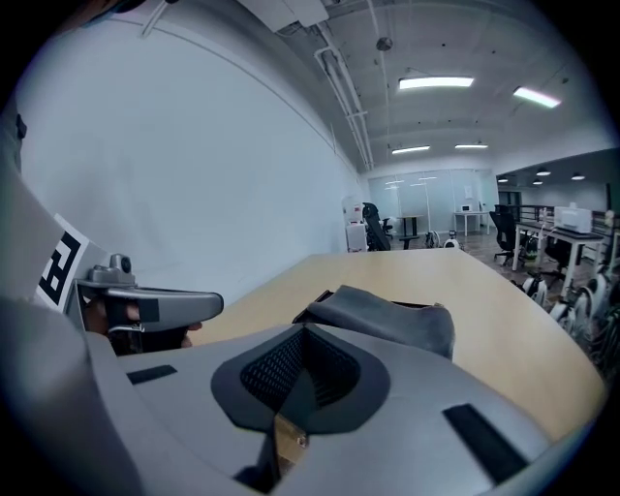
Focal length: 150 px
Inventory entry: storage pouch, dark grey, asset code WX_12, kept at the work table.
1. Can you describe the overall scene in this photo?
A wide-angle camera looks past a grey gripper over a light wood tabletop, with a dark grey, soft-looking item lying on it. A plain pale wall runs along the left side. Behind the table is an open room with desks, chairs, glass panels and various equipment.
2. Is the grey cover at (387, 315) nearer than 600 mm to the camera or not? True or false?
True.
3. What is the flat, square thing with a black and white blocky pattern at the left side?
It is a printed visual marker, like the tags used for camera tracking.
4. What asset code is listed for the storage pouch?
WX_12
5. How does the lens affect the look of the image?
It gives a fisheye view, with curved lines and dark, rounded corners.
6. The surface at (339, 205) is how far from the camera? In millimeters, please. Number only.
2070
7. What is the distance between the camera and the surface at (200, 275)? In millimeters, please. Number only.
451
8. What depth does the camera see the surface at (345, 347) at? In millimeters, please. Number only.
68
